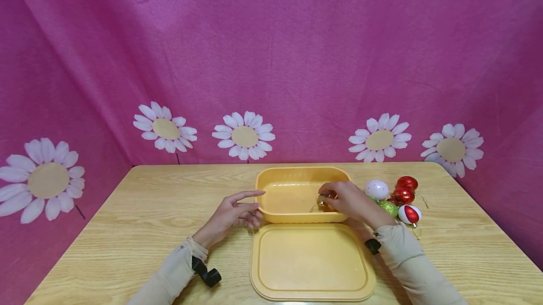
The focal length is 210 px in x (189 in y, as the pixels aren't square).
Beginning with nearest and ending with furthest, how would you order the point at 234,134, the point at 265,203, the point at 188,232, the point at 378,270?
the point at 378,270
the point at 188,232
the point at 265,203
the point at 234,134

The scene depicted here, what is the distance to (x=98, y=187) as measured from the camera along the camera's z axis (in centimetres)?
57.1

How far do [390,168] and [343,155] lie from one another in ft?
0.485

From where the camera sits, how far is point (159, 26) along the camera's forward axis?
1.344 ft

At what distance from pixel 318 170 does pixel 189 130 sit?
1.276 feet

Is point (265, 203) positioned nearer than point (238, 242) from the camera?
No

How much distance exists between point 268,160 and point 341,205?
30.4 centimetres

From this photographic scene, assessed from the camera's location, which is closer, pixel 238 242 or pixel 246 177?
pixel 238 242

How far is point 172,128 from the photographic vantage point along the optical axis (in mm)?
613

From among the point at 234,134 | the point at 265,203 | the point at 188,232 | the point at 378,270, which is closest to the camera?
the point at 378,270

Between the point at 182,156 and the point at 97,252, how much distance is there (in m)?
0.331

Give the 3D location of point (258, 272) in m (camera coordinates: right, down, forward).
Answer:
(-0.019, 0.266, 0.426)

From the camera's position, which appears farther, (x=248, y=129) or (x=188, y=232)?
(x=248, y=129)

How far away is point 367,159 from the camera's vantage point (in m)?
0.675

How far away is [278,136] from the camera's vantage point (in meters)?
0.627

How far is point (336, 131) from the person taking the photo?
607mm

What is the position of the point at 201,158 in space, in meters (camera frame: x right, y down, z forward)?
(-0.216, 0.020, 0.692)

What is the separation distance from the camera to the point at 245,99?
56.0 centimetres

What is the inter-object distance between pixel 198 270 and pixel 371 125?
563 millimetres

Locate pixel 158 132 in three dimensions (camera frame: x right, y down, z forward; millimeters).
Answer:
(-321, -67, 622)

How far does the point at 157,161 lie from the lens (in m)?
0.694

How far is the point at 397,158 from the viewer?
670mm

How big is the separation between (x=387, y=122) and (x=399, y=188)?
0.202m
